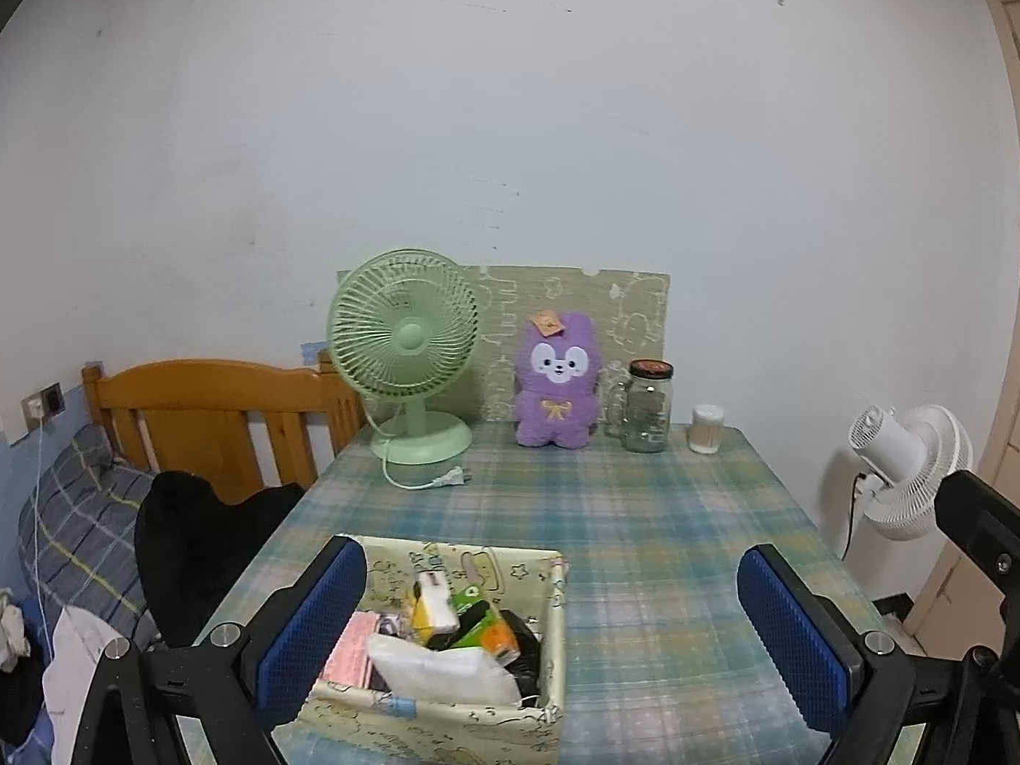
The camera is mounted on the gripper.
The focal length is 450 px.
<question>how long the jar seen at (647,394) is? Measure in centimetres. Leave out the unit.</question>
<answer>15.0</answer>
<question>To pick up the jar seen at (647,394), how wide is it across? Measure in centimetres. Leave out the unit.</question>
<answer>8.5</answer>
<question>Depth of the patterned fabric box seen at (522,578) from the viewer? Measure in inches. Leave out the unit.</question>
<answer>13.6</answer>
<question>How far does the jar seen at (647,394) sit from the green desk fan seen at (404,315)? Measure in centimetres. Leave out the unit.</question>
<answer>38.2</answer>
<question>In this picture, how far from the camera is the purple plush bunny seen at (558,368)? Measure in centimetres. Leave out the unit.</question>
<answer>70.7</answer>
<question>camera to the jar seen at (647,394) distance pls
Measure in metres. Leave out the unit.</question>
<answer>0.694</answer>
